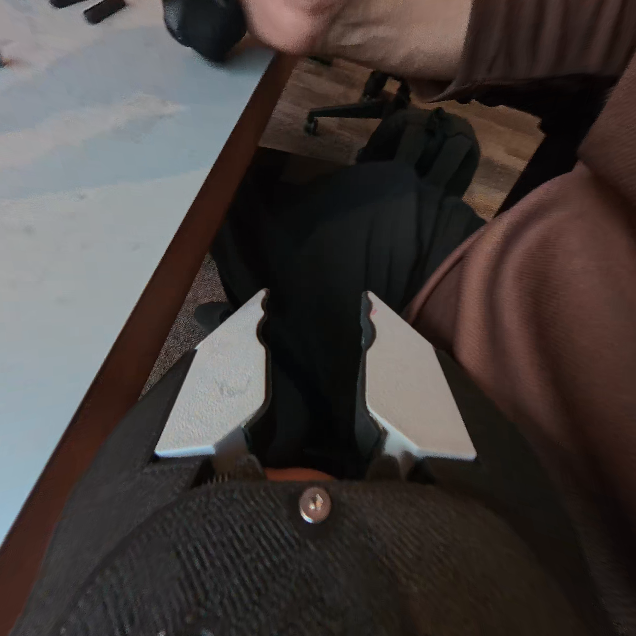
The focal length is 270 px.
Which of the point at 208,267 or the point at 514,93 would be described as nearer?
the point at 514,93

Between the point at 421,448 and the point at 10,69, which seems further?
the point at 10,69

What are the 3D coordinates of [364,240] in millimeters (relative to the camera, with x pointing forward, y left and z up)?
(229, -40, 66)

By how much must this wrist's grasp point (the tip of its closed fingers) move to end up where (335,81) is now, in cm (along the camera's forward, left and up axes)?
(119.3, -8.8, 117.7)

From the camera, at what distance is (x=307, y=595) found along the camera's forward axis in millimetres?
40

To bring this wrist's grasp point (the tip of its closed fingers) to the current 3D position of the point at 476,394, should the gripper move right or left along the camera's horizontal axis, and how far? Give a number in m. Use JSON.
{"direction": "right", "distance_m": 0.046}

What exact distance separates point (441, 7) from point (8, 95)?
0.23 m

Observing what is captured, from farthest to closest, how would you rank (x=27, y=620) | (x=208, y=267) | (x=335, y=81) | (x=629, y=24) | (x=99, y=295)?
(x=335, y=81)
(x=208, y=267)
(x=629, y=24)
(x=99, y=295)
(x=27, y=620)

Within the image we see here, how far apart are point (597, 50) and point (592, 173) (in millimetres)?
122

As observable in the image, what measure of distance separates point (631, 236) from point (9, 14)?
307 mm

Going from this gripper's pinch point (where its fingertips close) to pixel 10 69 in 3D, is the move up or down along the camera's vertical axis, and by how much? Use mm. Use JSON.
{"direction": "up", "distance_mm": 96}

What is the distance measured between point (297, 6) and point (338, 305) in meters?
0.16

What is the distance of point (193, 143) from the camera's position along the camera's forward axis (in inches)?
4.80

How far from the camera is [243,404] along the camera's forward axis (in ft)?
0.24

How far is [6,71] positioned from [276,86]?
5.25 inches

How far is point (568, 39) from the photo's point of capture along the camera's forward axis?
176 mm

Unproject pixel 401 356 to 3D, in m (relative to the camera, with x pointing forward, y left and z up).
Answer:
(0.090, -0.028, -0.013)

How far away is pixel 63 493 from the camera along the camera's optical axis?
0.247 ft

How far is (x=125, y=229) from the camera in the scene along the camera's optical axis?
3.89 inches

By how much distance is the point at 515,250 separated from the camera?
130 millimetres

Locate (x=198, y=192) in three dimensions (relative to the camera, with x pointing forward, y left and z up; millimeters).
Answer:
(112, 50, 53)

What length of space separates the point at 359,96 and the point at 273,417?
1697 mm

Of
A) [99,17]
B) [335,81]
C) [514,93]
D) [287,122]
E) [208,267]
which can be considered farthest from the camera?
[335,81]

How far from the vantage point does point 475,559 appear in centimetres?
4.3

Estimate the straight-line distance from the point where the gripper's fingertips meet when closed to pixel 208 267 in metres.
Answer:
0.78

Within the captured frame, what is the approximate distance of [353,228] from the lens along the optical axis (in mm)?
231

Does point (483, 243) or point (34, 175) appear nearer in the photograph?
point (34, 175)
